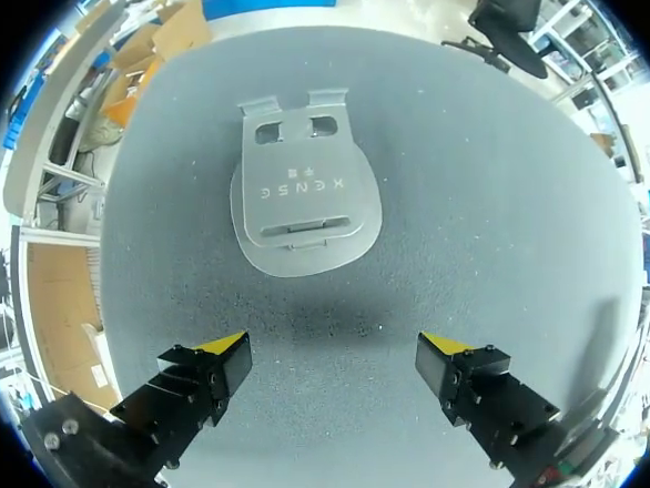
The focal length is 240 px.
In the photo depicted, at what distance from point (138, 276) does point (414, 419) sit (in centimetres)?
22.2

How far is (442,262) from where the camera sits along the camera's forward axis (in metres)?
0.132

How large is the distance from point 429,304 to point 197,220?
0.152 meters

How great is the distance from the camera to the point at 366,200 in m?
0.132

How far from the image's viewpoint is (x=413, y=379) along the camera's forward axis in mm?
125

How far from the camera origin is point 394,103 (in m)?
0.140

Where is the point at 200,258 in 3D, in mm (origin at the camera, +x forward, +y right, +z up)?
(128, -76, -8)

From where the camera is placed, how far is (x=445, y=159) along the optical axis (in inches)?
5.42

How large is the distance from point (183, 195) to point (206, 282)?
0.059m

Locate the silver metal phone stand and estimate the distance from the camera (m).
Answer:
(306, 199), 0.110 m

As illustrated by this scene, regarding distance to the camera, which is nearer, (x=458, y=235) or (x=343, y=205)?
(x=343, y=205)

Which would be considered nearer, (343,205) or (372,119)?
(343,205)

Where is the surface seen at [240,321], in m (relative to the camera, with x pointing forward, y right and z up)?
(0.125, -0.050, -0.044)

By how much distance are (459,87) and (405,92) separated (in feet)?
0.205

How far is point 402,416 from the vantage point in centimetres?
12.3

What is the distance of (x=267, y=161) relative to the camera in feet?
0.367

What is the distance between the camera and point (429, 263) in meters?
0.132
